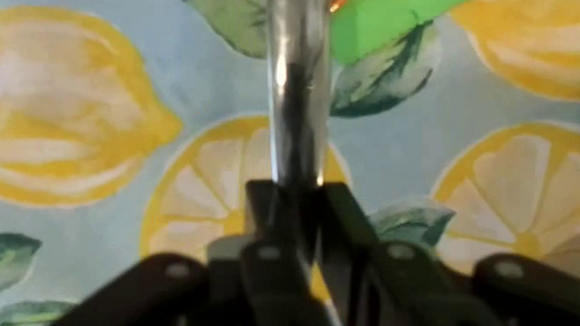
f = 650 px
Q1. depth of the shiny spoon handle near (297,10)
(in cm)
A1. 16.7 centimetres

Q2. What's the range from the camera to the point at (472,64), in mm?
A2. 217 millimetres

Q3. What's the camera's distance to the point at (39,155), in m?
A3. 0.206 metres

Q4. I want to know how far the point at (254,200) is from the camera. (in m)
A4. 0.160 metres

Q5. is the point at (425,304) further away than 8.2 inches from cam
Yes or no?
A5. no

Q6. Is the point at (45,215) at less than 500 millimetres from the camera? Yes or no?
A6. yes

